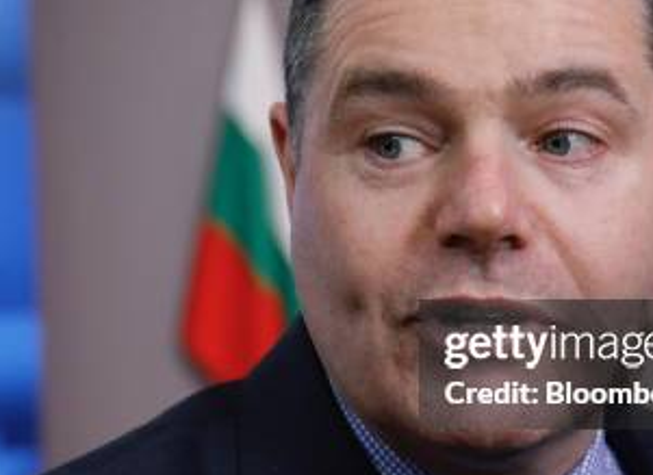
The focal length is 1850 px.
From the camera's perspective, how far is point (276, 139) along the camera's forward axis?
103 centimetres

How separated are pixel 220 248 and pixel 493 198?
16.9 ft

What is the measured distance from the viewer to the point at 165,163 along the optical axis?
235 inches

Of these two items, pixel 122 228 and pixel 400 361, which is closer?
pixel 400 361

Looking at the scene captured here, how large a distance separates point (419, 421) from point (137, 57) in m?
5.15

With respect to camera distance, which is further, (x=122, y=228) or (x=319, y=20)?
(x=122, y=228)

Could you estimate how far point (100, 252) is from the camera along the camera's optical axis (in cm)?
592

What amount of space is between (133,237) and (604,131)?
516 cm

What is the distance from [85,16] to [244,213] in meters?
0.80

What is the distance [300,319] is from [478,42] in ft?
1.03

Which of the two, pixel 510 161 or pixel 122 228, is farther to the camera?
pixel 122 228

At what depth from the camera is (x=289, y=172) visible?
0.98 m

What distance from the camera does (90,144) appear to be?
19.3 ft

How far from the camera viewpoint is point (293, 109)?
3.15 ft

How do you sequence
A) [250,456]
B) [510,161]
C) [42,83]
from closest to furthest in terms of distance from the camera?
[510,161] < [250,456] < [42,83]

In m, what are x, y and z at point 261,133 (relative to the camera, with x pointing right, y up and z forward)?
(-0.21, 0.33, 5.92)

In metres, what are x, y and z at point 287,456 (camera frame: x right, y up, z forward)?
(-0.02, -0.12, 1.03)

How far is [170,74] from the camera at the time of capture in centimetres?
593

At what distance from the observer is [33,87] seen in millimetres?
5827

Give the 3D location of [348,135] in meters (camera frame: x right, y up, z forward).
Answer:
(0.01, 0.05, 0.85)

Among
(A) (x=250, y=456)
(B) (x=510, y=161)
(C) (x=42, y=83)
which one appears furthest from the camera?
(C) (x=42, y=83)

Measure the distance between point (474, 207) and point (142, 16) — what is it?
5219 mm

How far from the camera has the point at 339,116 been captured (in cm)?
86
